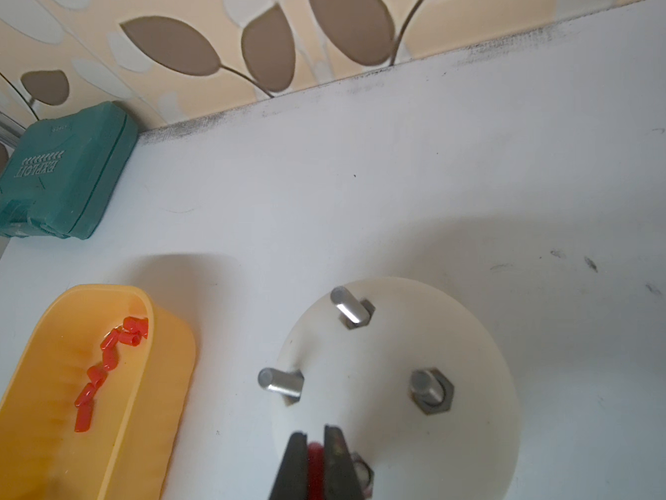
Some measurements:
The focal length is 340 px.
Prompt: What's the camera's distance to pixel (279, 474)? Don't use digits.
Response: seven centimetres

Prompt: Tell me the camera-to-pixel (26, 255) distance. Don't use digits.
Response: fifty centimetres

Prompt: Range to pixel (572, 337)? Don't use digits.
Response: twenty-one centimetres

